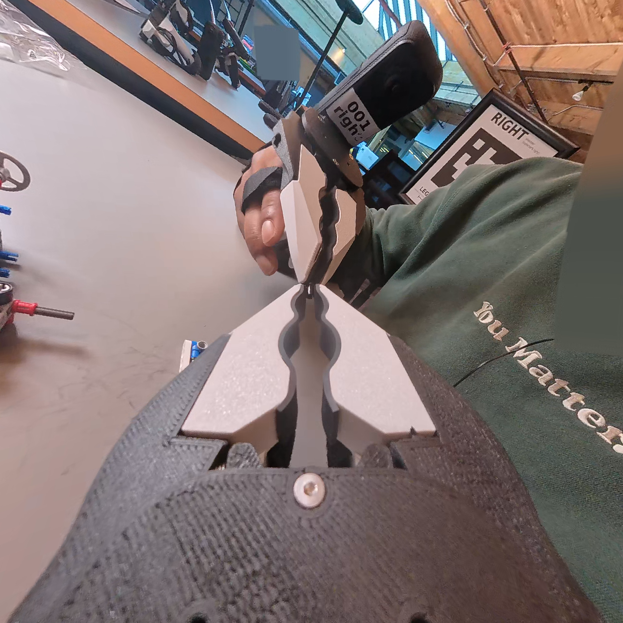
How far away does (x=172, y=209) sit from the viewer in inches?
12.15

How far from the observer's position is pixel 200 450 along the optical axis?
0.198ft

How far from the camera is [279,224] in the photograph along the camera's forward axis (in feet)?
0.568

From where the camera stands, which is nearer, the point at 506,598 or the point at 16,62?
the point at 506,598

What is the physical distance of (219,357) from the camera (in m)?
0.086

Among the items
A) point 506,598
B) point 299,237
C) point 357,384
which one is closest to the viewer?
point 506,598

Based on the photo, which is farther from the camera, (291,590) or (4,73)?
(4,73)

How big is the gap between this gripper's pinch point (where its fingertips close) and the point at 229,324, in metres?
0.115

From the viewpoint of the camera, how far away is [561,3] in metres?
2.896

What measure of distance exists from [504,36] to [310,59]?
2848 mm

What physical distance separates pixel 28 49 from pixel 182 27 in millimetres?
389

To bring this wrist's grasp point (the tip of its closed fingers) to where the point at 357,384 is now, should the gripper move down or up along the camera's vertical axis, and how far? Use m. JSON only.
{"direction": "down", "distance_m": 0.036}

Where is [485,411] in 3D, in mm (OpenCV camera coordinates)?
(139, 80, 208)

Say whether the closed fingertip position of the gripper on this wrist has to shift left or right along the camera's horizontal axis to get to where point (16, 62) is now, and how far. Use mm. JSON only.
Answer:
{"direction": "left", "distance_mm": 366}

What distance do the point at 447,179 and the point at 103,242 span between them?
2.575 feet

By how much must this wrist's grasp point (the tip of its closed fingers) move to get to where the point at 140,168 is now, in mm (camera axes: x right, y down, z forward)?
(-214, -165, 174)

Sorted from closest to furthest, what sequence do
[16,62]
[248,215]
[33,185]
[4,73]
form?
[248,215]
[33,185]
[4,73]
[16,62]

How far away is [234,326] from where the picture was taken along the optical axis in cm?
23.8

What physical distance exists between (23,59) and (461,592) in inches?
23.64

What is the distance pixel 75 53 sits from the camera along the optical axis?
451 millimetres

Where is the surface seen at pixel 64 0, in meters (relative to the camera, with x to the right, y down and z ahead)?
(-0.383, -0.482, 0.405)

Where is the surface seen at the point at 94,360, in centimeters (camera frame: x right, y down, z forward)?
(-12.7, 2.9, 15.3)

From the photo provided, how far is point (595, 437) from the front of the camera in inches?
6.49

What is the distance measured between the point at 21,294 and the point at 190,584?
0.198 m

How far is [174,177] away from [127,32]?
1.435ft

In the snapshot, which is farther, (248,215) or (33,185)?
(33,185)

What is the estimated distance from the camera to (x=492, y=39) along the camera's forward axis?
3842 mm
